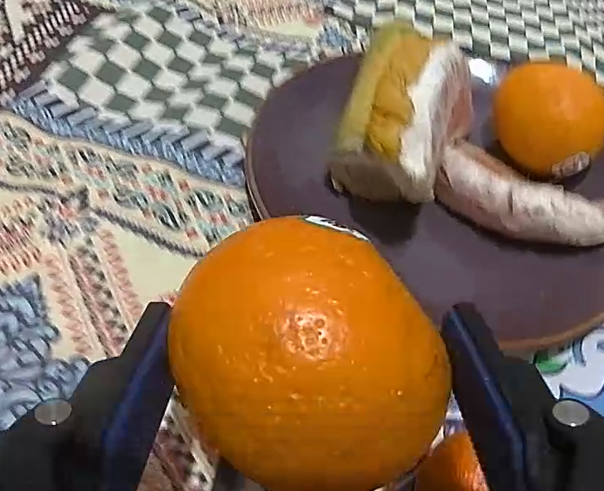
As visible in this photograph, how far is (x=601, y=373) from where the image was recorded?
0.180 m

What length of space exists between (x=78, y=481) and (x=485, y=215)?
0.187m

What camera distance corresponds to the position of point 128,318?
7.00 inches

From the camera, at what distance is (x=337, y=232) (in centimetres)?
10.5

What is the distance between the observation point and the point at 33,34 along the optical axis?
0.255 metres

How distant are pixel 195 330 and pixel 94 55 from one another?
0.205m

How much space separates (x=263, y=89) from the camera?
26.0 centimetres

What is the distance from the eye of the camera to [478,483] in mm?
134

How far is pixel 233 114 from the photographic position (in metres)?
0.240

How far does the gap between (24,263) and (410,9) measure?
304 millimetres

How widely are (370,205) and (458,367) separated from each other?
0.416 ft

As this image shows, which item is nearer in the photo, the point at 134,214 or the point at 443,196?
the point at 134,214

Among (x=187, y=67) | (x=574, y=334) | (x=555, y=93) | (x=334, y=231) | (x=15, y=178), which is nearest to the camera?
(x=334, y=231)

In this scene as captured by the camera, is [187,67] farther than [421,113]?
Yes

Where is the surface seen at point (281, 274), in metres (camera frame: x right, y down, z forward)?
(-0.004, 0.005, 0.094)

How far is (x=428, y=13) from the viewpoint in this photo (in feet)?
1.100

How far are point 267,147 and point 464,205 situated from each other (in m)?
0.090

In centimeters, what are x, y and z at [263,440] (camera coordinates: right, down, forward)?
(-0.7, 3.6, 8.8)

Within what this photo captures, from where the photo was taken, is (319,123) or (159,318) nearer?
(159,318)

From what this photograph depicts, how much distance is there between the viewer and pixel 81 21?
274mm

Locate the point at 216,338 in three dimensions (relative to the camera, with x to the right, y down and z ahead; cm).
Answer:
(-1.6, 1.7, 9.2)

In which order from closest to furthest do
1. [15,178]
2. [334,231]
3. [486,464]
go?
[486,464] → [334,231] → [15,178]

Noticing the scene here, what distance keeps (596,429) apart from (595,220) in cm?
15.6
